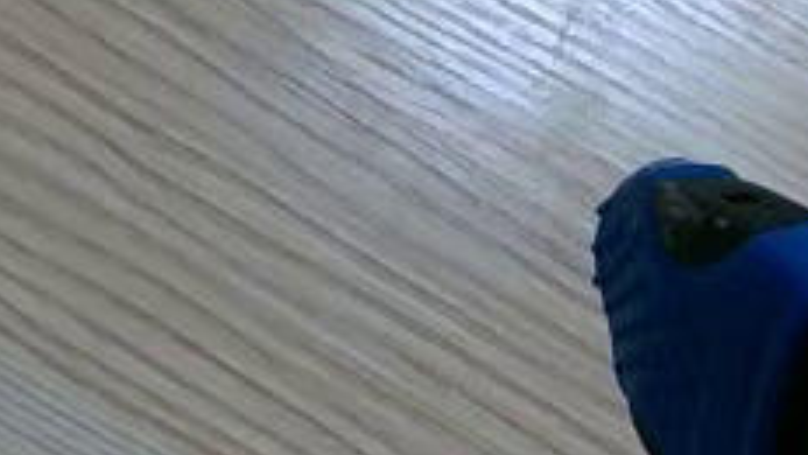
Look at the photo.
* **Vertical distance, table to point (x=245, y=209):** 0.0 cm
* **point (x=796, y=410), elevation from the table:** 14.8 cm
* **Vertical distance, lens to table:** 24.4 cm
